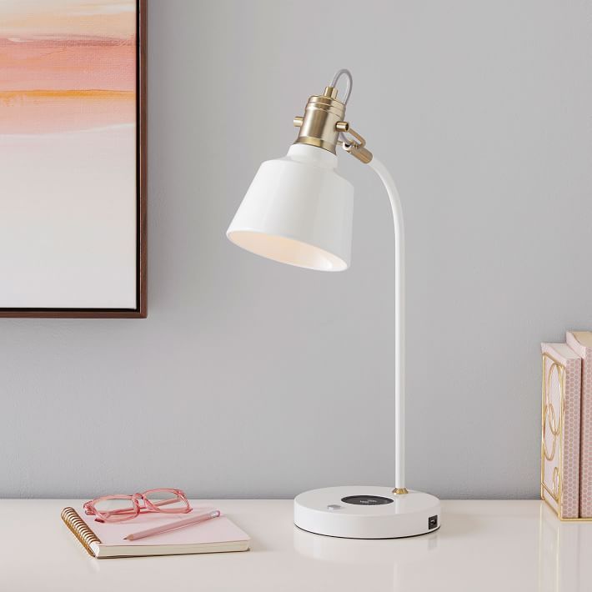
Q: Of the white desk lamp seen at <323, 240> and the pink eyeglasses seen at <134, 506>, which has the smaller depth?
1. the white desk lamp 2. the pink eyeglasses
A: 1. the white desk lamp
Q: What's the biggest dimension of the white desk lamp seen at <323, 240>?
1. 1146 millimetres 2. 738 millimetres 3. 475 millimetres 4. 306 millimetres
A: 3. 475 millimetres
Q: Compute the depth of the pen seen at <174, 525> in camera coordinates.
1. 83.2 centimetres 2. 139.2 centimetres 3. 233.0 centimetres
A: 2. 139.2 centimetres
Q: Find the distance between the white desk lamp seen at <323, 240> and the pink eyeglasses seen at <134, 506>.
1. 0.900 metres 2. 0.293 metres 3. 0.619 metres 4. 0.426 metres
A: 4. 0.426 metres
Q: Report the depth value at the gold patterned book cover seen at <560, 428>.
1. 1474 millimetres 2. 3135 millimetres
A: 1. 1474 millimetres
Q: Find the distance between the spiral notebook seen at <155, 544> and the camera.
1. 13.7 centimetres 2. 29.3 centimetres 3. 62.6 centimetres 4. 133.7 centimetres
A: 4. 133.7 centimetres
